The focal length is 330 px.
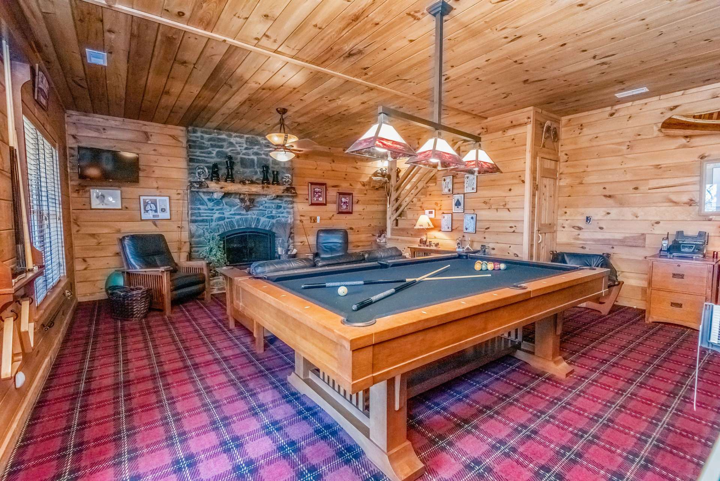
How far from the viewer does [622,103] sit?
162 inches

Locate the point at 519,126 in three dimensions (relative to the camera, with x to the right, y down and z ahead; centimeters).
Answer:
(217, -155, 446)

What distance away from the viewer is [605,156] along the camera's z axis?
4324 millimetres

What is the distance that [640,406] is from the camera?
2.12m

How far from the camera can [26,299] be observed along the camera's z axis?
1.79 m

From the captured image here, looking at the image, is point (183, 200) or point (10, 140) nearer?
point (10, 140)

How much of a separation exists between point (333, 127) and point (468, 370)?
415 cm

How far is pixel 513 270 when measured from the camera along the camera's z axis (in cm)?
276

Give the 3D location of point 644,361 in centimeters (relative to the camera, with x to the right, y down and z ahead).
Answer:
(238, 101, 275)

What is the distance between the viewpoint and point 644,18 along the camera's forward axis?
2330mm

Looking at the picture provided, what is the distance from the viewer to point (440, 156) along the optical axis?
8.46ft

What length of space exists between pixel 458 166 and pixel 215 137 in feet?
14.0

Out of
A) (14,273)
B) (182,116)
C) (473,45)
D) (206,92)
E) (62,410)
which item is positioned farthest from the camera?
(182,116)

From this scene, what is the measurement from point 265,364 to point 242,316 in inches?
37.1

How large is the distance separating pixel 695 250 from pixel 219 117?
5976 millimetres

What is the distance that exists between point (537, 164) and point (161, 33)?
4361 mm

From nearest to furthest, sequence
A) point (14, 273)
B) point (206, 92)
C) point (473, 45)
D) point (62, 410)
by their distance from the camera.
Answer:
point (14, 273) → point (62, 410) → point (473, 45) → point (206, 92)

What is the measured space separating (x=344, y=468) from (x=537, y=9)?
3047 mm

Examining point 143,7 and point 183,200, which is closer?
point 143,7

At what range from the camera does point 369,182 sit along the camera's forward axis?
7312 mm

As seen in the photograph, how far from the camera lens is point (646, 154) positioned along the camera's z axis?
13.1 feet

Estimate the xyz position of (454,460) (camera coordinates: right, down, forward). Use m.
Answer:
(0.48, 1.12, 1.67)
